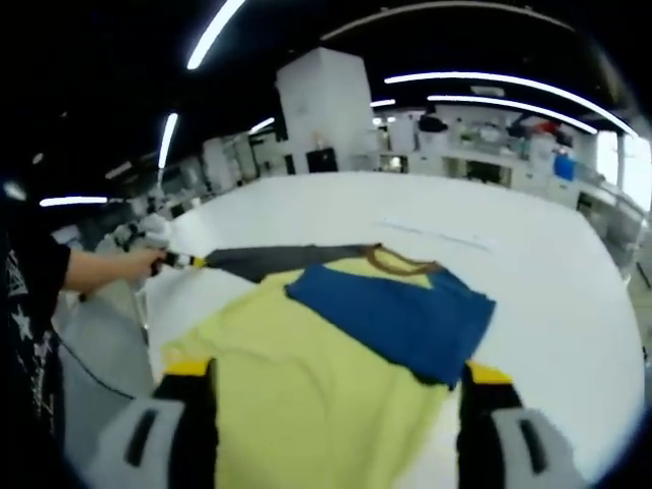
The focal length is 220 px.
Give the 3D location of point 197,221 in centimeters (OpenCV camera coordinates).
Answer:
(-75.8, -23.5, 98.6)

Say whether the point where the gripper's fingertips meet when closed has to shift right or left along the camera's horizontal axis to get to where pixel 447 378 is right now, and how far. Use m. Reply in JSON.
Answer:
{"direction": "right", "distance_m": 0.097}

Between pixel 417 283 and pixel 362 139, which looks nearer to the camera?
pixel 417 283

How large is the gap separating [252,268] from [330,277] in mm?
187

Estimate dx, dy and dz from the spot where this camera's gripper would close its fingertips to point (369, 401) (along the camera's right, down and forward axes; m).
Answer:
(0.022, 0.078, 0.047)

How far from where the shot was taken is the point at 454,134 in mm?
3983

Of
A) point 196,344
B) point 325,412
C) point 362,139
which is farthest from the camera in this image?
point 362,139

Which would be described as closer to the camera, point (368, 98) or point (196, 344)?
point (196, 344)

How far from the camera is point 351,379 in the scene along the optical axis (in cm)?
20.1

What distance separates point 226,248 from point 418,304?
525 mm

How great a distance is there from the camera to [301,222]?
0.615 m

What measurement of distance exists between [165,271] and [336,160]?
102.98 inches

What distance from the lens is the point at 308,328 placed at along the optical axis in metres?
0.272

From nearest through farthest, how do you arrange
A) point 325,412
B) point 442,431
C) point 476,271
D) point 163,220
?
point 442,431, point 325,412, point 476,271, point 163,220

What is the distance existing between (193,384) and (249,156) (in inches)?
248.92

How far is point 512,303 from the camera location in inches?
9.06

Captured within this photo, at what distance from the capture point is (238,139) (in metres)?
4.683

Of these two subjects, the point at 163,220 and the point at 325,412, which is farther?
the point at 163,220

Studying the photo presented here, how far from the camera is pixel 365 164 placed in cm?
282.2

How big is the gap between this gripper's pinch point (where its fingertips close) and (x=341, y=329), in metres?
0.136

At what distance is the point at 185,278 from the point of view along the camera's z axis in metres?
0.453

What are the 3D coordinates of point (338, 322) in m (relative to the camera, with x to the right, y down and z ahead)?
(0.005, 0.076, 0.271)

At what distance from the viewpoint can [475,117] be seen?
13.008ft

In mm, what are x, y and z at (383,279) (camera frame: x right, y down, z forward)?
(75, 24, 324)

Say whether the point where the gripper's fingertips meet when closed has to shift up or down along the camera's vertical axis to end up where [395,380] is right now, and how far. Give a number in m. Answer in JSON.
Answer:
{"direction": "down", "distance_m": 0.063}

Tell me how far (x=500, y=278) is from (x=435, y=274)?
122 mm

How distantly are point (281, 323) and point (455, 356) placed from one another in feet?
0.743
